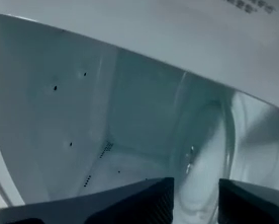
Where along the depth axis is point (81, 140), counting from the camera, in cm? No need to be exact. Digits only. 28
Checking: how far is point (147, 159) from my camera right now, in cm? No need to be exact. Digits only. 39
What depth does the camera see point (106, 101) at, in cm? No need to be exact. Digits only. 33
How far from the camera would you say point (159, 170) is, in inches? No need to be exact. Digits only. 15
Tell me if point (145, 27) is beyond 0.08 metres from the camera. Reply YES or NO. NO
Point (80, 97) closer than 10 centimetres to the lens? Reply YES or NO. NO
